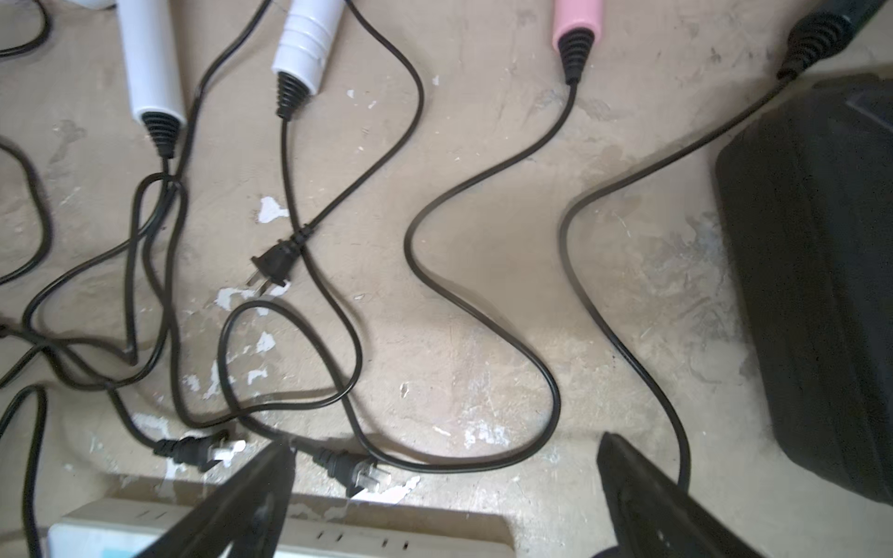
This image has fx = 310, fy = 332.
Operator: Hooking the white power strip and towing it rightward across the picture would take it which way, away from the centre or toward the centre?
Robot: Toward the centre.
Operator: If the robot was trying to centre the black plug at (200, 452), did its aim overshoot to the left?
Robot: No.
